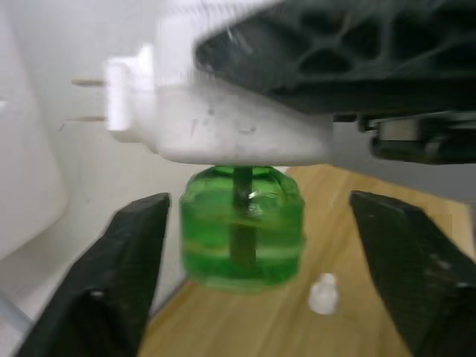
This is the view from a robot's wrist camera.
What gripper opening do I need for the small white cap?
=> Around 30 mm.
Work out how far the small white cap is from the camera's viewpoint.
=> Around 312 mm.
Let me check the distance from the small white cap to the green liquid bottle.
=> Around 270 mm.
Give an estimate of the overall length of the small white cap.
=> Around 43 mm.
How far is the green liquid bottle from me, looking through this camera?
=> Around 82 mm.
